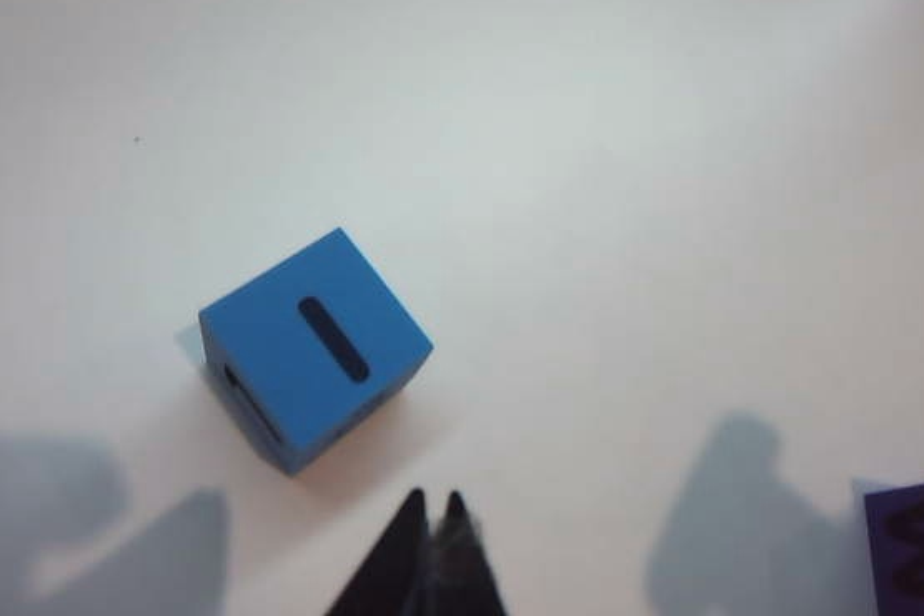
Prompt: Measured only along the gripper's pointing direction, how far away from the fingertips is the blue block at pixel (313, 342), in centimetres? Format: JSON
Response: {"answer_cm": 11.7}

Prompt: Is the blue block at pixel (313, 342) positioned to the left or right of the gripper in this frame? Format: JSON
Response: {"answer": "left"}

